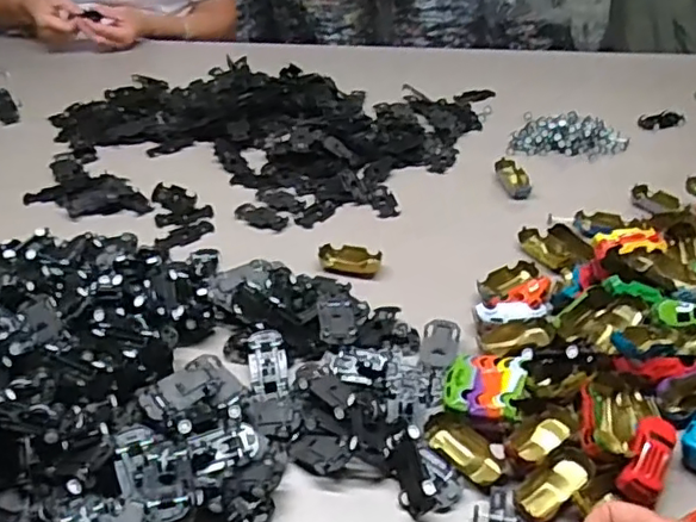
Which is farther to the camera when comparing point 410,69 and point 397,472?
point 410,69

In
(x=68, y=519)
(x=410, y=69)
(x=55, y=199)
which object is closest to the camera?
(x=68, y=519)

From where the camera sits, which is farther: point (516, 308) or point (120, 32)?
point (120, 32)

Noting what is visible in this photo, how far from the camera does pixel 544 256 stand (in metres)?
0.682

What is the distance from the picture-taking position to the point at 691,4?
2007 millimetres

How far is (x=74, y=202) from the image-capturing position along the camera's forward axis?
0.777m

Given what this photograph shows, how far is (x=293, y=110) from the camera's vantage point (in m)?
0.934

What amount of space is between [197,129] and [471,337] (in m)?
0.515

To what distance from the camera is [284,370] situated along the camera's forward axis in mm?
557

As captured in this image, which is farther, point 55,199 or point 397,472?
point 55,199

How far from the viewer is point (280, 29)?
233.3 cm

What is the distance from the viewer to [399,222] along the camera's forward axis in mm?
749

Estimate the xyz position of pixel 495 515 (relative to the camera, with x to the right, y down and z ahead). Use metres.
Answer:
(0.100, 0.172, 0.451)

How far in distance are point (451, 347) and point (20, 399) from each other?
1.103 feet

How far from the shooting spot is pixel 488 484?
46.6 centimetres

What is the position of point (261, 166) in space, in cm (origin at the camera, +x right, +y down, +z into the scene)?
(-10.8, -11.9, 83.5)

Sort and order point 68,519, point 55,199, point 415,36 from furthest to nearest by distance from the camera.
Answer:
point 415,36
point 55,199
point 68,519

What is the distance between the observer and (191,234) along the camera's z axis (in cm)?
73.8

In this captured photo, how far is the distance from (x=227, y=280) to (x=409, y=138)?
1.158ft

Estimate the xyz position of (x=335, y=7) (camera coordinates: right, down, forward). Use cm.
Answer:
(-4.4, -88.0, 231.5)

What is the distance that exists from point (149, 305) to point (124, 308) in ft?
0.076

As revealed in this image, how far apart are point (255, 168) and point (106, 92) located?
1.173ft

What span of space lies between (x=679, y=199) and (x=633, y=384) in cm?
29.9
